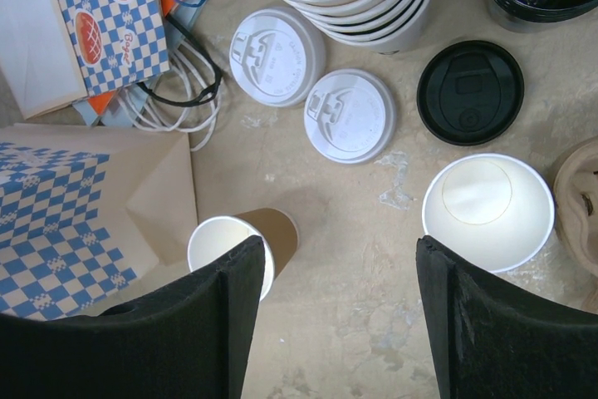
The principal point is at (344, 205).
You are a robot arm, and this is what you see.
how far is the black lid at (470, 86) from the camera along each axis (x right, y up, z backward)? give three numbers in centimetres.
(10.6, 9.9, -30.1)
